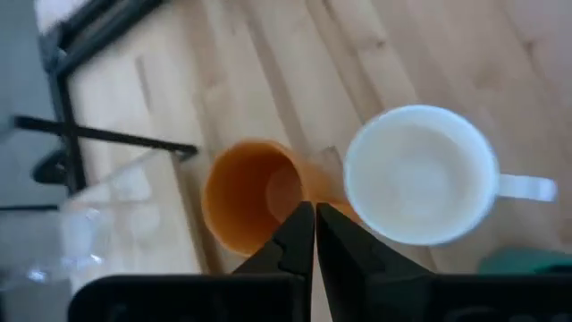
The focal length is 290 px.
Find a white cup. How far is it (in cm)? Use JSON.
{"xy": [425, 182], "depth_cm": 24.0}
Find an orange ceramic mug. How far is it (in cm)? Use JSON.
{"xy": [263, 179], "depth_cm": 28.6}
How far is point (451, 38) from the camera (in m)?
0.255
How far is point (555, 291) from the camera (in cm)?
3.5
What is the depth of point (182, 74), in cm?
37.1
